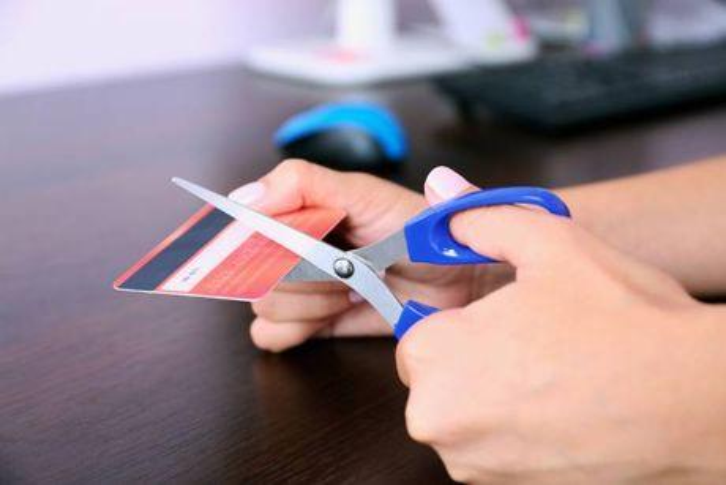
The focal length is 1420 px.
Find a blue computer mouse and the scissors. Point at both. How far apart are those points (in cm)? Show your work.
Blue computer mouse: pixel (344, 136), depth ≈ 72.9 cm
Scissors: pixel (387, 250), depth ≈ 51.4 cm
Gap in the image plane ≈ 6.0 cm
Depth gap = 72.9 − 51.4 = 21.5 cm
Straight-line distance = √(gap in the image plane² + depth gap²) = √(6.0² + 21.5²) = 22.3 cm
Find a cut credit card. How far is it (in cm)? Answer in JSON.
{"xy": [223, 256], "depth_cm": 52.5}
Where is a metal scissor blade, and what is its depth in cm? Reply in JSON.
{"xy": [310, 251], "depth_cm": 52.3}
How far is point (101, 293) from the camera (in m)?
0.596
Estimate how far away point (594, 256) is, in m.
0.460
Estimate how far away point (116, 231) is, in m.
0.665
